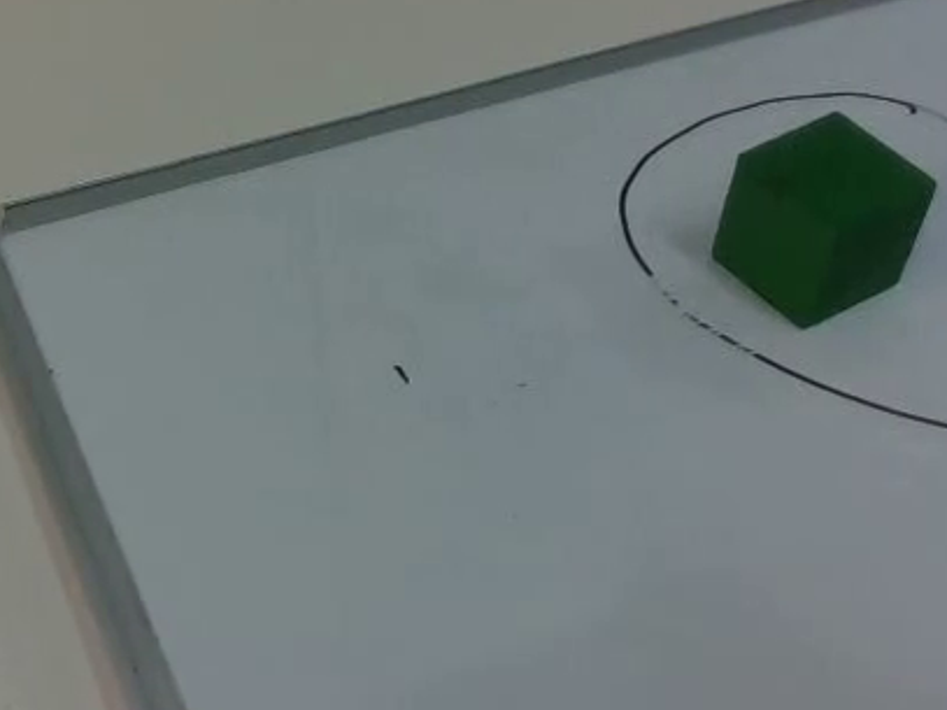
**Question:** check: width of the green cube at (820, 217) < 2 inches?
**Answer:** no

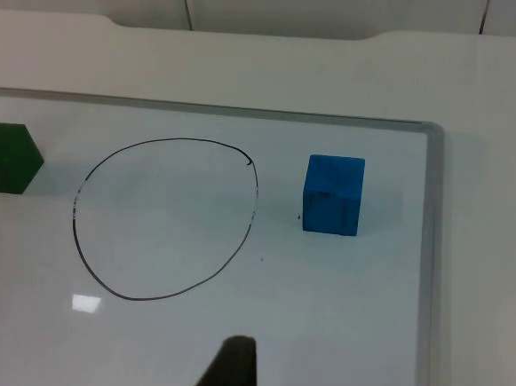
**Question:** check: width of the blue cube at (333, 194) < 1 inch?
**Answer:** no

